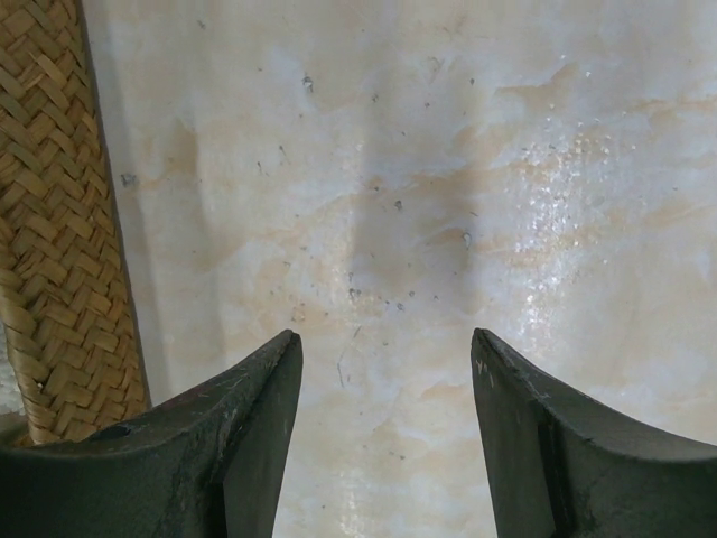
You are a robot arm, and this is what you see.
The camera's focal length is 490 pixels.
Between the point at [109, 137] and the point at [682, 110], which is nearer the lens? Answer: the point at [682, 110]
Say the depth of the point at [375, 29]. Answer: 6.9 inches
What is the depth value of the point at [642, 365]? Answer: 7.7 inches
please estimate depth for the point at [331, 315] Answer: 8.3 inches
